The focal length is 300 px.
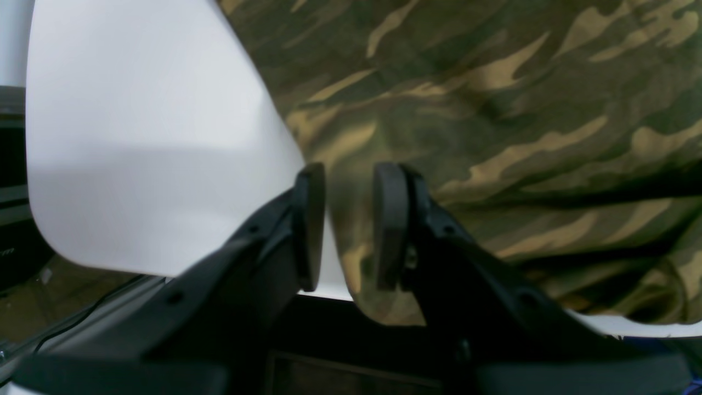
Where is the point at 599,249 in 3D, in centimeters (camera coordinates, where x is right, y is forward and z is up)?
(14.3, 17.4, -2.9)

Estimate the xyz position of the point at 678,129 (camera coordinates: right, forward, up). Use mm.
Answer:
(177, 160, 39)

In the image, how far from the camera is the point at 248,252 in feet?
0.25

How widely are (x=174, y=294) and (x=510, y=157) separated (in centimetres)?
17.5

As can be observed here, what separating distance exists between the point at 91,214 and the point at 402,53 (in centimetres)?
23.9

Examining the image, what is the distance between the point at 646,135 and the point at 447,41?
0.400 ft

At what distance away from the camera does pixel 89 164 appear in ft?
0.66

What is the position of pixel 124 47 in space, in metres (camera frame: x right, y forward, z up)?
(-0.147, 0.186, 0.097)

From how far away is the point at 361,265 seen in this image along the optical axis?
18.6cm

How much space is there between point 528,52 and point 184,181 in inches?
9.02

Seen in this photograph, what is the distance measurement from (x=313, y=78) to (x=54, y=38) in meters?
0.17

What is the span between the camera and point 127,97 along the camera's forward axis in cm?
19.2

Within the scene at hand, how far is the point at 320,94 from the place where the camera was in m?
0.19

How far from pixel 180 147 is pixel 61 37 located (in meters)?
0.10

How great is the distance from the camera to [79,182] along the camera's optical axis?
20.5 cm

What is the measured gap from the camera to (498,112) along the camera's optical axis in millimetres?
173

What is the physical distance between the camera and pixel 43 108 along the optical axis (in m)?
0.20

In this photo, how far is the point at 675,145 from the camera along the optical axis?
0.529 ft
